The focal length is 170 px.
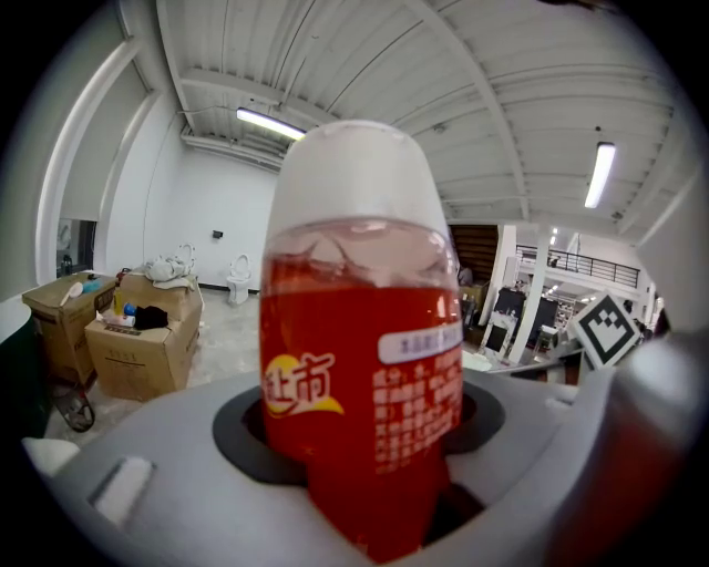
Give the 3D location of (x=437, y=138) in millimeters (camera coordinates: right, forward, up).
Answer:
(1010, 1636, 1832)

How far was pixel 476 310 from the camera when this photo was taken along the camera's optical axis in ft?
10.358

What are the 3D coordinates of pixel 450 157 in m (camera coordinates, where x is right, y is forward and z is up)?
(1.324, 1.899, 1.785)

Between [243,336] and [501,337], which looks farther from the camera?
[501,337]

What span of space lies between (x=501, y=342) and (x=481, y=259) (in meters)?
2.757

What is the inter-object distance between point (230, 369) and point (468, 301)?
361.7cm

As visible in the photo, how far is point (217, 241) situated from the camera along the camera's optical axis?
7.942ft

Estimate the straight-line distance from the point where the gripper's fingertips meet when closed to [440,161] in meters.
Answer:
2.966

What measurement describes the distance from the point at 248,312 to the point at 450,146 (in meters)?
3.609

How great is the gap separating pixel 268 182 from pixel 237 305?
2319mm

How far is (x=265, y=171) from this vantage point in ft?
8.556

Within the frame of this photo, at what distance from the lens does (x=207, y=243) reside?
2.319 metres

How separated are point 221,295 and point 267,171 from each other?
8.024 feet

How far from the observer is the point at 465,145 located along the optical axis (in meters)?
1.550

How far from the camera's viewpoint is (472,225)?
363.2cm

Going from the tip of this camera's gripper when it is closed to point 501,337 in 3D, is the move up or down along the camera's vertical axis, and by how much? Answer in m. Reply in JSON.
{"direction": "down", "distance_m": 0.877}

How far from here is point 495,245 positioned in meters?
3.477

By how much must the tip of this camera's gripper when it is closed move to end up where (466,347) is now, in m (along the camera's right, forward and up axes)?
(2.062, 2.629, -1.202)

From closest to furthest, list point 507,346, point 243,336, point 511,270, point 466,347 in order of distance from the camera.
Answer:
point 243,336, point 507,346, point 466,347, point 511,270

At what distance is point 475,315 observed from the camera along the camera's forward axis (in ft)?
10.428

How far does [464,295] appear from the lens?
3.192 metres

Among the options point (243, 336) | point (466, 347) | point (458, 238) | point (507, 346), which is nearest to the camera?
point (243, 336)

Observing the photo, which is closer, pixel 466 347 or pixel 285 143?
pixel 285 143

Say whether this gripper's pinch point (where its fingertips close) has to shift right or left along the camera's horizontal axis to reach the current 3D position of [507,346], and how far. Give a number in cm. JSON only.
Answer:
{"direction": "right", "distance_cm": 247.2}

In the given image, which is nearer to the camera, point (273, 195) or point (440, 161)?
point (440, 161)

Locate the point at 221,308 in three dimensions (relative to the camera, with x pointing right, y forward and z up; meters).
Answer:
(-1.945, 1.967, -0.383)

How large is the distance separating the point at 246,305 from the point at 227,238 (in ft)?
4.224
